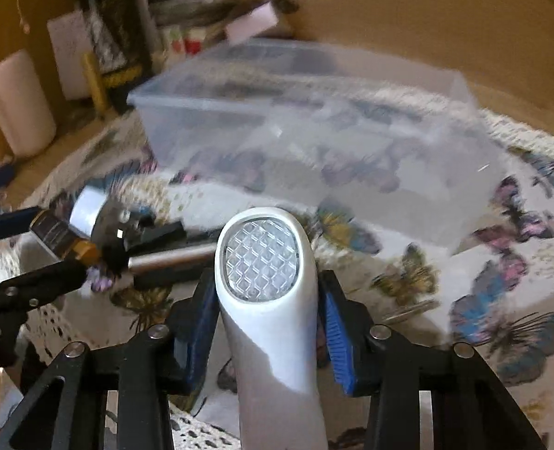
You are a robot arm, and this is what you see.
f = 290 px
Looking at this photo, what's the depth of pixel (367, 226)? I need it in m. Somewhere near 0.187 m.
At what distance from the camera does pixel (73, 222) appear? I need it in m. 0.165 m, roughly.
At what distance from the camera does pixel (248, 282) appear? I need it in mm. Estimated at 99 mm.
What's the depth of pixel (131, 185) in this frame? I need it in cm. Roughly 22.3 cm.
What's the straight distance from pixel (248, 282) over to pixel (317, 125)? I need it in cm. Just about 9.2 cm.
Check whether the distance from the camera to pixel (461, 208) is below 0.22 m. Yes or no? yes
